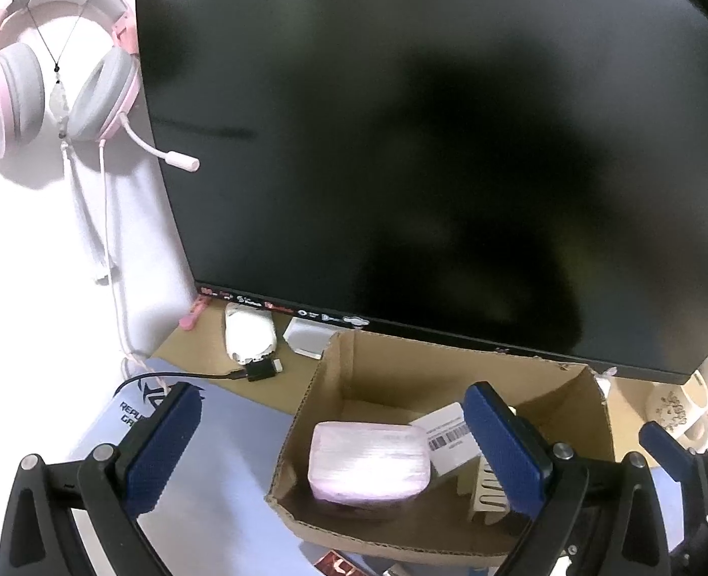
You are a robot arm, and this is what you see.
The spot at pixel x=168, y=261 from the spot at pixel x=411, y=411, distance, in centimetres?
37.4

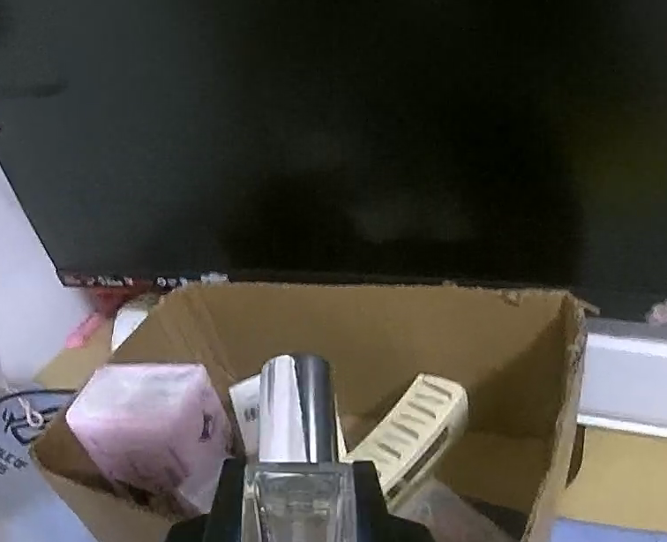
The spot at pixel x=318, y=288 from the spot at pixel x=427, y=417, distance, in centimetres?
9.0

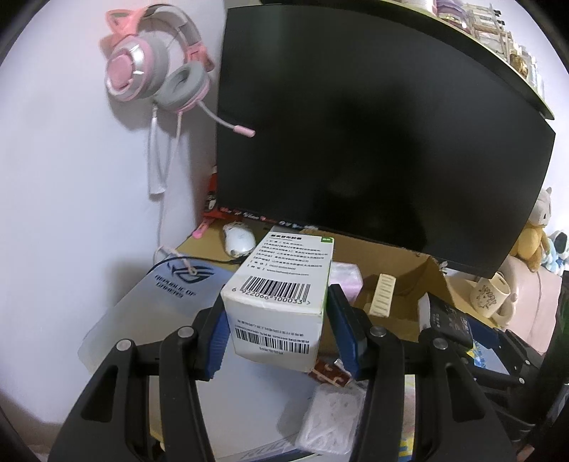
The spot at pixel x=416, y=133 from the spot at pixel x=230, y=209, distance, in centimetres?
32.8

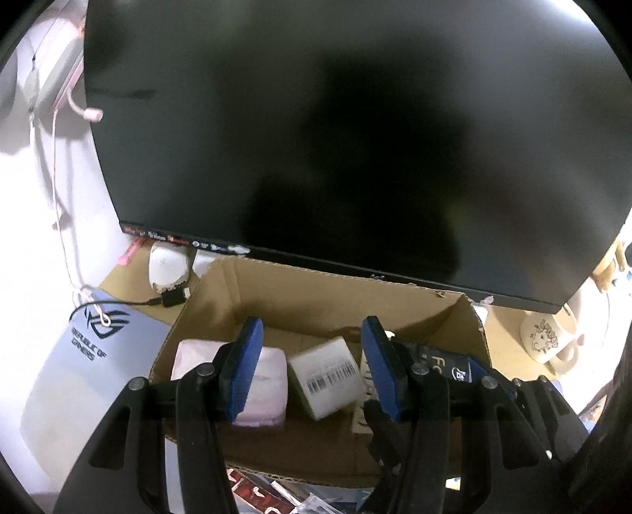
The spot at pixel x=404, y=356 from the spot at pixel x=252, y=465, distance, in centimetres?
18.1

